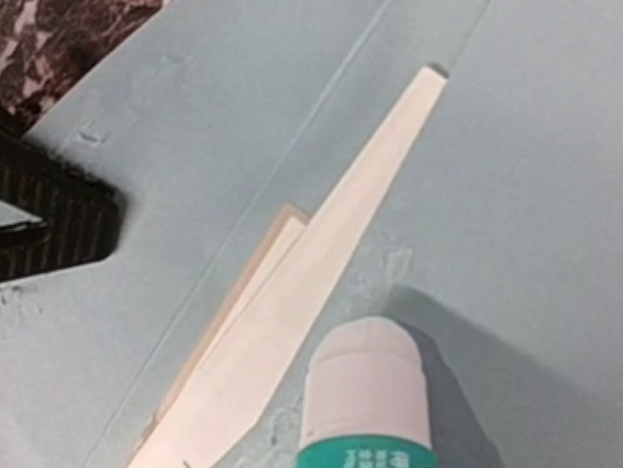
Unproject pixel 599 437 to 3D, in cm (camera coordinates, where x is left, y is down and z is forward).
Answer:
(-5.0, 3.5, 10.0)

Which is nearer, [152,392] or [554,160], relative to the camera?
[554,160]

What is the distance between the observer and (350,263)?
11.9 cm

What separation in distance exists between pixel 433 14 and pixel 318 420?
7.7cm

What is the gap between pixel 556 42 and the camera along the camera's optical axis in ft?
0.350

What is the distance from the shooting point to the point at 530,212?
0.107 m

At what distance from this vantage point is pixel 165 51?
13.4 cm

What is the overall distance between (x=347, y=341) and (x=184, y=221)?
4.9cm

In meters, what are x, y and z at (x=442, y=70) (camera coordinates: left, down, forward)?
(-0.024, -0.030, 0.115)

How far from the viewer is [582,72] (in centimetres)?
10.5

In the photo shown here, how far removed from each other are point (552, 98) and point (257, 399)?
81 mm

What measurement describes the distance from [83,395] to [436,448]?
85mm

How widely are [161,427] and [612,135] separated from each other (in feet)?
0.360

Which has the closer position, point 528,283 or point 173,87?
point 528,283

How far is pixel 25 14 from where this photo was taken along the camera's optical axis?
16.4 cm

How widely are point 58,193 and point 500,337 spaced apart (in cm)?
9.0

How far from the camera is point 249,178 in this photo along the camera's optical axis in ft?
0.424

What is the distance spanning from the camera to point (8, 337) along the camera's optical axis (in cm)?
15.6

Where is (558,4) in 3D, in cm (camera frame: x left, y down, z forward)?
(-4.5, -4.2, 10.7)

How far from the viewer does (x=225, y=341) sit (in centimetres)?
13.0
